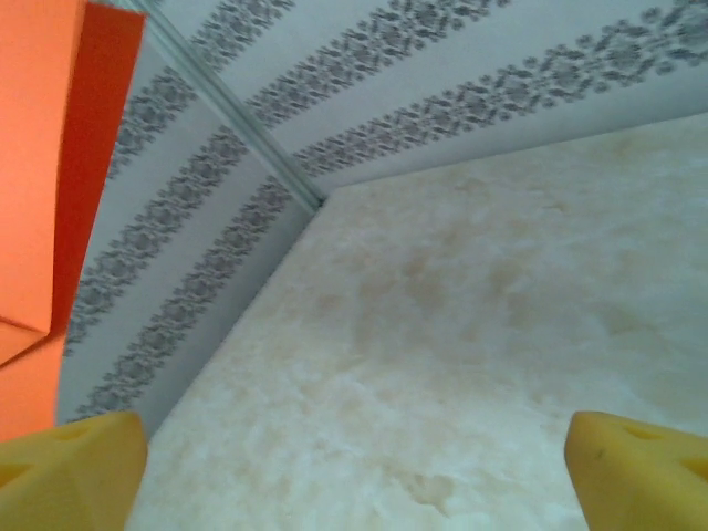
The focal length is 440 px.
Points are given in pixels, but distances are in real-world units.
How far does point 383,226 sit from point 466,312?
266 millimetres

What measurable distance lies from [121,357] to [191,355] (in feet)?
0.392

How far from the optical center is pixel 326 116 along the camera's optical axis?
753 millimetres

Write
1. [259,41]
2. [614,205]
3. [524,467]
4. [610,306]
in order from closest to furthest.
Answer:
[524,467] < [610,306] < [614,205] < [259,41]

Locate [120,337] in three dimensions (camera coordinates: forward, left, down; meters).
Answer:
(0.733, 0.397, 0.115)

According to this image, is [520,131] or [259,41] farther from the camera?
[259,41]

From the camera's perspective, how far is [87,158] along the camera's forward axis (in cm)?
12.3

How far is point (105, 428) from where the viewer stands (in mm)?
81

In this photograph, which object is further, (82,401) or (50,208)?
(82,401)

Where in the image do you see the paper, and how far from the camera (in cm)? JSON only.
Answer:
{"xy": [50, 166], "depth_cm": 11.9}

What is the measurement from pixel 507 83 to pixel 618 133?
142 mm

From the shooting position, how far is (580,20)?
17.28 inches

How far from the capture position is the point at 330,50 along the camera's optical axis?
0.634 m

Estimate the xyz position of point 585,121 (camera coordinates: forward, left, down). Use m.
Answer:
(0.516, -0.277, -0.178)

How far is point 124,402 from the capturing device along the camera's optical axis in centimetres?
73.4

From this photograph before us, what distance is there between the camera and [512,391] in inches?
14.04

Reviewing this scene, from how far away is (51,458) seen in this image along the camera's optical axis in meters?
0.070

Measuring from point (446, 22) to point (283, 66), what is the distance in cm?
30.1
